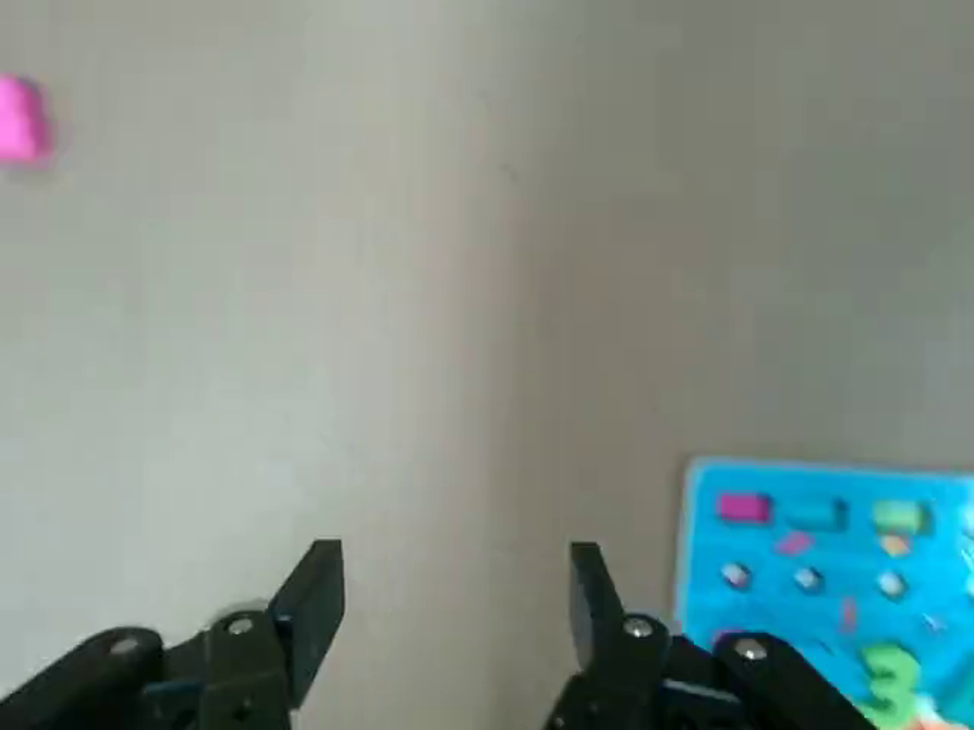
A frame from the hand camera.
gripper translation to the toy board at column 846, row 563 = Right 167 mm, then down 48 mm, then forward 105 mm.
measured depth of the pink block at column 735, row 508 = 264 mm.
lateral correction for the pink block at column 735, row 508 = Right.
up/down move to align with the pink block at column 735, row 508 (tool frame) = Down 24 mm.
